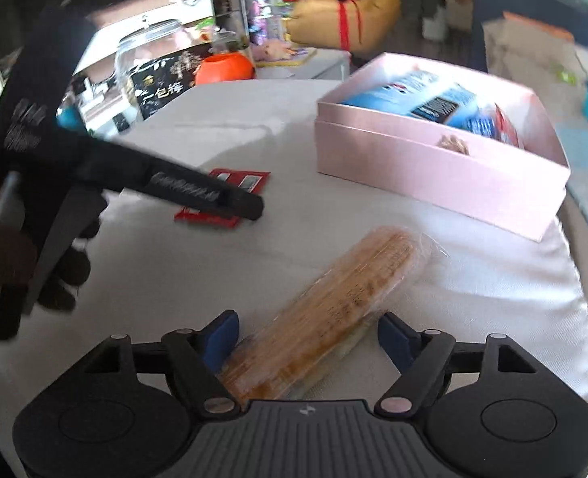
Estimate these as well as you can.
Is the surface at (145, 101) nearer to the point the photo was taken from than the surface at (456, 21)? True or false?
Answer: true
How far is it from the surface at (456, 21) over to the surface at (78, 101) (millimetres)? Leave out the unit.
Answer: 3243
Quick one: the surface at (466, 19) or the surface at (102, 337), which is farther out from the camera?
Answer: surface at (466, 19)
